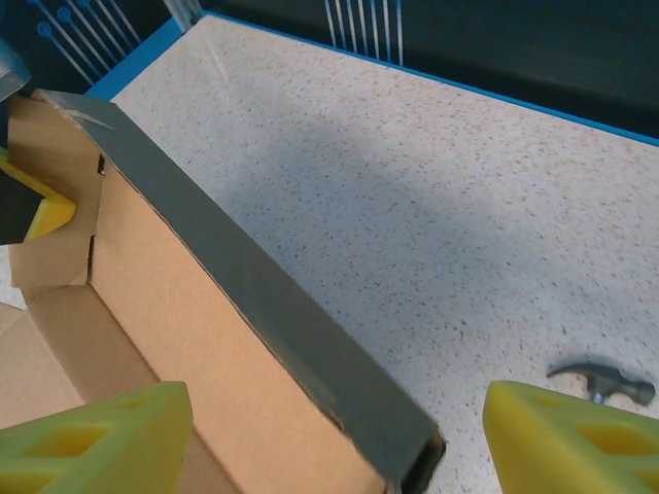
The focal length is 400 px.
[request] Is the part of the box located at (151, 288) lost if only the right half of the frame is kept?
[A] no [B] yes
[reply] [B] yes
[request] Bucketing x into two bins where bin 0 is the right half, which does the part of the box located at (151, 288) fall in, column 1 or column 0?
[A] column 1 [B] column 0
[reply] [A] column 1
